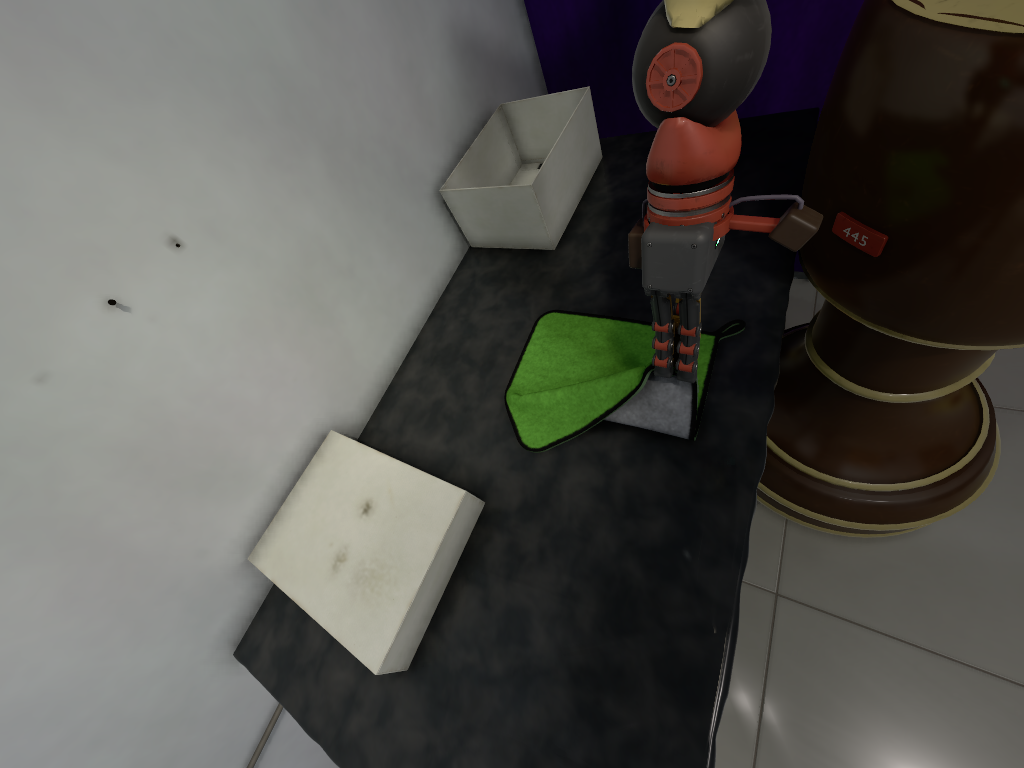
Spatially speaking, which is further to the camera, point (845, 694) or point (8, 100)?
point (845, 694)

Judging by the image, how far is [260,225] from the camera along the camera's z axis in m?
0.524

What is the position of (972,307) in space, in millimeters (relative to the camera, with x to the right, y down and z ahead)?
(479, -80, 403)

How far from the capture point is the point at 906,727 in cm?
76.0

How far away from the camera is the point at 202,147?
0.457 meters

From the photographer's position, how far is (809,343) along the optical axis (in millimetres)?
755

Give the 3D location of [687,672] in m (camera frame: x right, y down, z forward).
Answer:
(0.175, 0.288, 0.387)

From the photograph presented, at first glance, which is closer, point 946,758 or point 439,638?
point 439,638

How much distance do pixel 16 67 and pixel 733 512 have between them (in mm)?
811

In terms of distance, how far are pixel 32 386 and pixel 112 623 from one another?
296 mm

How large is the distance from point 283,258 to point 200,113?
0.174 m

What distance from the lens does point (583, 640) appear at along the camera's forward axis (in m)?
0.431

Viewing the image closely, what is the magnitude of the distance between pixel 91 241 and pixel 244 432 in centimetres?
27.0

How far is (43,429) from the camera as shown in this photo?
390 mm

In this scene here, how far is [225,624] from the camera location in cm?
57.7

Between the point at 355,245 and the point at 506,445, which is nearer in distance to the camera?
the point at 506,445

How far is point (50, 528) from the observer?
406mm

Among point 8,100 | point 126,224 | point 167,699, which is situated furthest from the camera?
point 167,699

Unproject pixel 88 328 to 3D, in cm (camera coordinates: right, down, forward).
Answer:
(-44.1, -5.8, 40.4)

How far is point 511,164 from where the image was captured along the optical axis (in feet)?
3.076

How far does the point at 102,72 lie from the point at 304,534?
0.568m

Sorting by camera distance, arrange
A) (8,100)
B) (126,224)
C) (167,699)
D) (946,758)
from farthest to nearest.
(946,758) > (167,699) > (126,224) > (8,100)

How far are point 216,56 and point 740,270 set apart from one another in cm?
74.1
